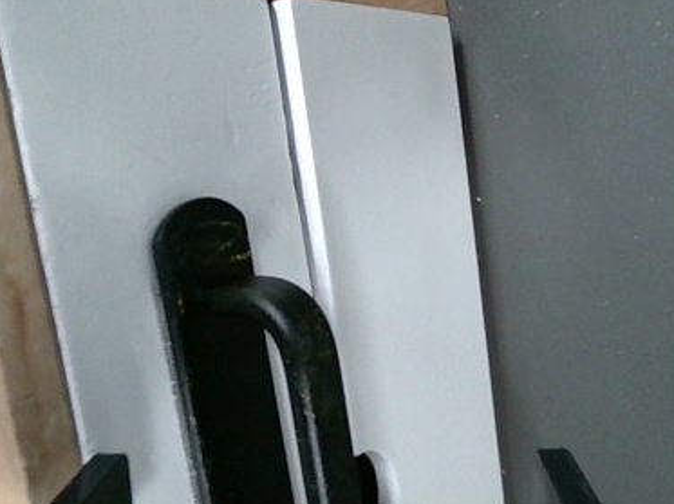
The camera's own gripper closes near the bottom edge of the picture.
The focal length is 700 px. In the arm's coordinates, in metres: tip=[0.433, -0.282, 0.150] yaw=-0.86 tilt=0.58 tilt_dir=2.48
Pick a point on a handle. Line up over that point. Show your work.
Handle: pixel (311, 463)
Going straight down, the gripper lands at: (335, 498)
Gap right in the image ≈ -0.002 m
Gap up in the image ≈ 0.012 m
Image right, in the arm's axes = (cos(yaw), sin(yaw)) = (cos(-0.86), sin(-0.86)) = (0.652, -0.758)
Image up, in the arm's axes = (-sin(yaw), cos(yaw)) = (0.758, 0.652)
Move = gap right × image right + gap up × image up = -0.002 × (0.652, -0.758) + 0.012 × (0.758, 0.652) = (0.008, 0.009) m
Target = tip + move = (0.433, -0.282) + (0.008, 0.009) = (0.441, -0.273) m
Length of the move = √(0.008² + 0.009²) = 0.012 m
Lined up before moving (within 0.02 m)? 0.012 < 0.02, so yes
